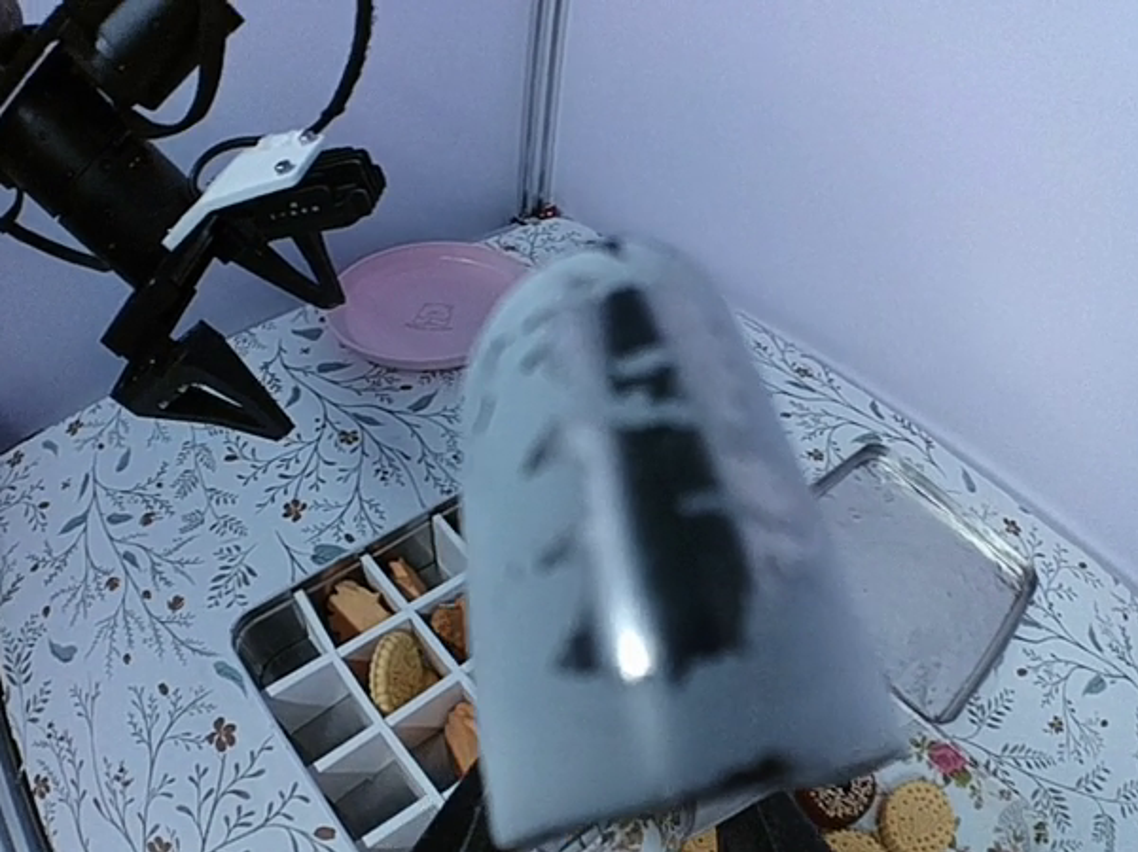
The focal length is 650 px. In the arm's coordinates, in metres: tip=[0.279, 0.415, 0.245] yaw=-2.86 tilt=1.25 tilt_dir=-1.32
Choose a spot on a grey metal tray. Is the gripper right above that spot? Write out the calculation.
Grey metal tray: pixel (940, 587)
Going straight down, the gripper lands at: (616, 779)
Error right in the image ≈ 0.261 m
Error up in the image ≈ 0.198 m
Image right, in the arm's axes = (cos(yaw), sin(yaw)) = (cos(-2.86), sin(-2.86)) = (-0.961, -0.278)
Image up, in the arm's axes = (-sin(yaw), cos(yaw)) = (0.278, -0.961)
Move = error right × image right + error up × image up = 0.261 × (-0.961, -0.278) + 0.198 × (0.278, -0.961) = (-0.196, -0.263) m
Goal = tip + move = (0.279, 0.415) + (-0.196, -0.263) = (0.083, 0.152) m
Distance to move = √((-0.196)² + (-0.263)²) = 0.328 m
Lined up (within 0.02 m)? 0.328 ≥ 0.02, so no
